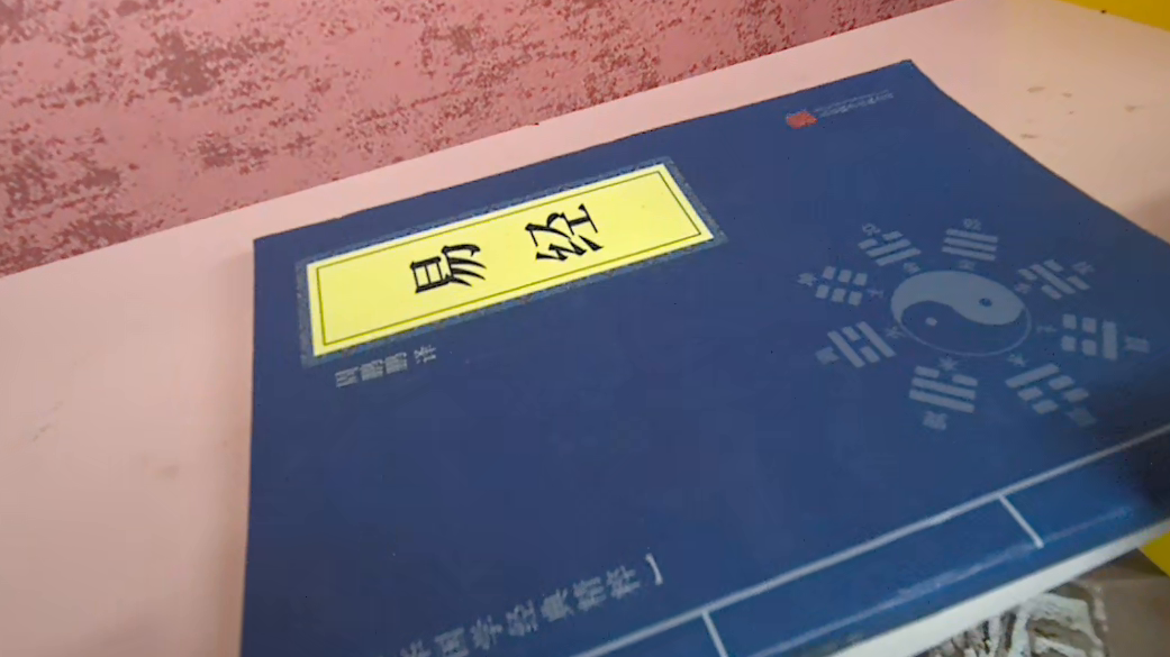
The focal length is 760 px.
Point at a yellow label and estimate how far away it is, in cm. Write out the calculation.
Location: (509, 258)
Edges: (309, 311), (690, 202)
Size in the image = √((690 - 309)² + (311 - 202)²) = 396 px
True size ≈ 9.2 cm
Distance = focal length × true size / size in the image = 760 × 9.2 / 396 = 17.7 cm
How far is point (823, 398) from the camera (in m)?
0.134
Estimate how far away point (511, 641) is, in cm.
10.8
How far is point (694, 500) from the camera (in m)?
0.121
